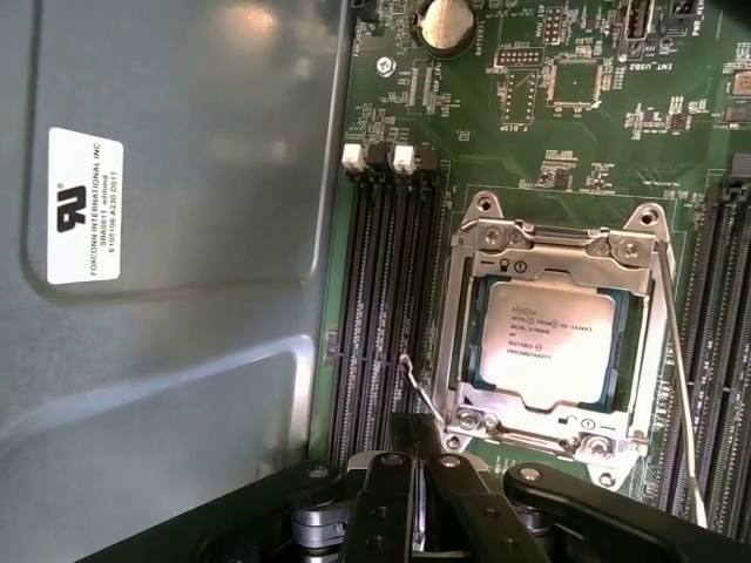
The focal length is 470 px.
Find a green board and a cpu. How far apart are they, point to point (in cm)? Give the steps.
Green board: at (493, 141), depth ≈ 17.3 cm
Cpu: at (546, 347), depth ≈ 16.3 cm
Gap across the image ≈ 7.8 cm
Depth gap = 17.3 - 16.3 = 1.0 cm
Straight-line distance = √(gap across the image² + depth gap²) = √(7.8² + 1.0²) = 7.9 cm
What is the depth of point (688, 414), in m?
0.154
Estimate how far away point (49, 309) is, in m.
0.090
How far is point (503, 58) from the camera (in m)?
0.171
